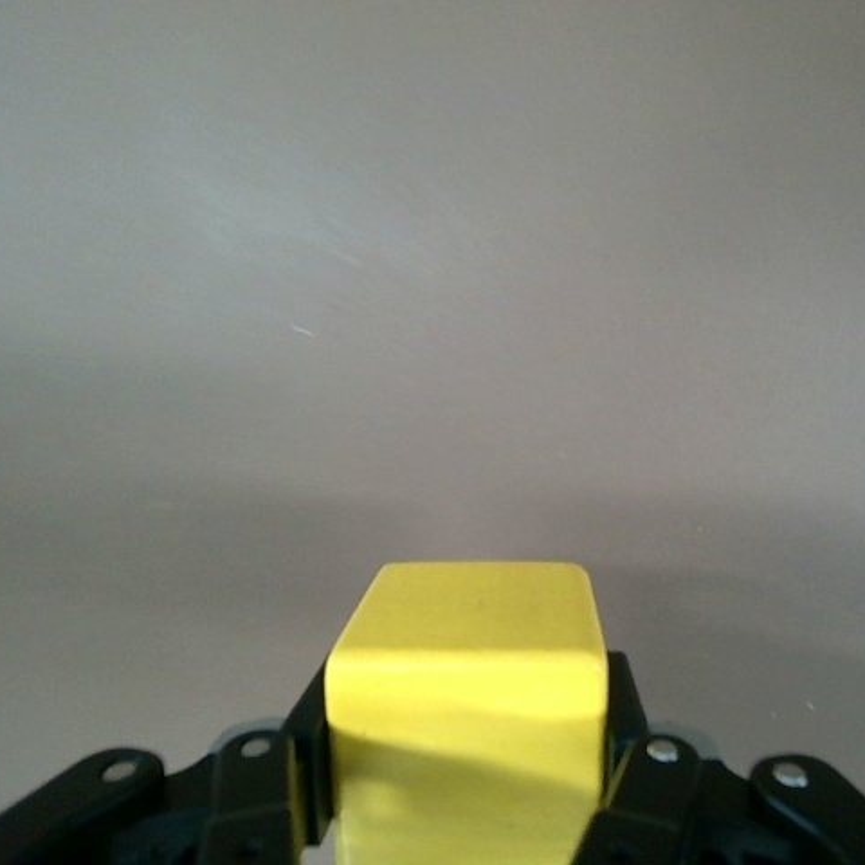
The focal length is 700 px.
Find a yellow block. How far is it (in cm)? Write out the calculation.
Position in the image: (465, 674)
Edge pixels: (328, 713), (604, 713)
Size in the image = 604 - 328 = 276 px
Real size ≈ 5.0 cm
Distance from the camera = focal length * real size / size in the image = 700 * 5.0 / 276 = 12.7 cm
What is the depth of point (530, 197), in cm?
26.9
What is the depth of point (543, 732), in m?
0.13
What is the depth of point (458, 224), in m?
0.27
